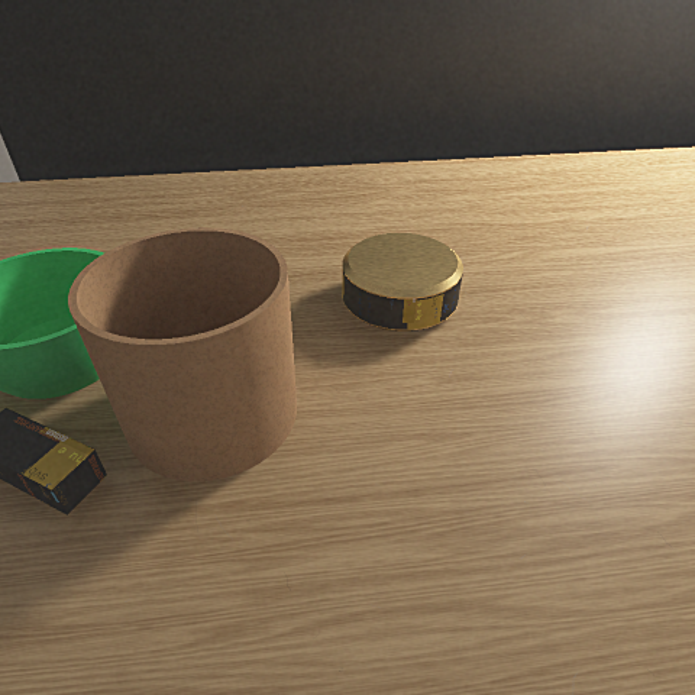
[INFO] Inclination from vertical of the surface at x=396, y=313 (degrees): 0
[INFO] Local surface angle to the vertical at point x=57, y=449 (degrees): 90
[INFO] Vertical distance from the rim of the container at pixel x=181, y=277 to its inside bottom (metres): 0.087
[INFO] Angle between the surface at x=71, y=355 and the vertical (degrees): 8
